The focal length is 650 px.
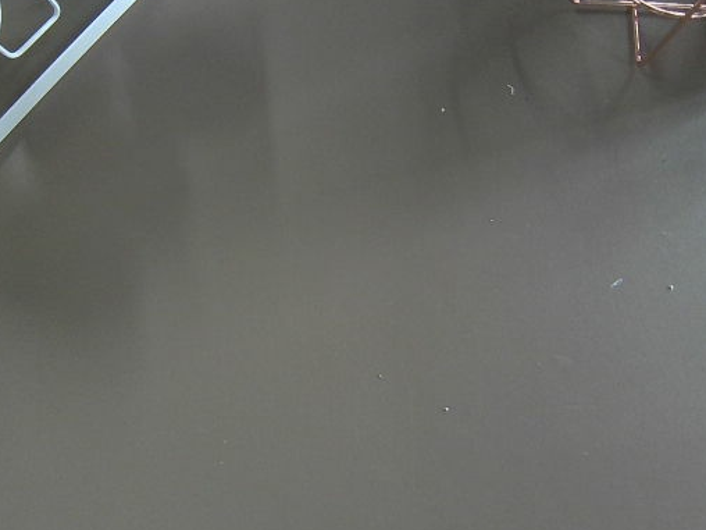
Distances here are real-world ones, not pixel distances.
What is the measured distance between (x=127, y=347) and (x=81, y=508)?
91 millimetres

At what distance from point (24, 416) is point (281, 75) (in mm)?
254

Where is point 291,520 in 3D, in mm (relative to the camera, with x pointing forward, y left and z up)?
(360, 34, -141)

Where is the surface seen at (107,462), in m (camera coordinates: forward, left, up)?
(0.364, 0.138, -0.111)

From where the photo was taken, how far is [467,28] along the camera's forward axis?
0.418m

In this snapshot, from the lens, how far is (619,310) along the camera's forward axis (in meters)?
0.385

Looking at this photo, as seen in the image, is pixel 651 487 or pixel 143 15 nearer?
pixel 651 487

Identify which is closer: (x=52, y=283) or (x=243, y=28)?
(x=52, y=283)

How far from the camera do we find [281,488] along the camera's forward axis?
14.31 inches

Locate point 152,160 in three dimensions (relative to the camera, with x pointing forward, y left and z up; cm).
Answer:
(39.8, 12.4, 6.5)

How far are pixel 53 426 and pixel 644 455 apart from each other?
33.6cm

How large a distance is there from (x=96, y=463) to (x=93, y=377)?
0.048m

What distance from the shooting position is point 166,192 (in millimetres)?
394

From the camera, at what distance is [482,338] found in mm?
381

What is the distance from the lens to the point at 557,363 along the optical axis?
37.9cm

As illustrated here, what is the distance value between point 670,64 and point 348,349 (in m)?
0.277

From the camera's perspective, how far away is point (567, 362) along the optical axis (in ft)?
1.244

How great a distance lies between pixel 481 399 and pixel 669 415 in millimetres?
108

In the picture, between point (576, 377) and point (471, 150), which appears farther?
point (471, 150)

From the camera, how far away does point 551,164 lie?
0.402 metres

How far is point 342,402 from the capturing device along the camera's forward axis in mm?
373
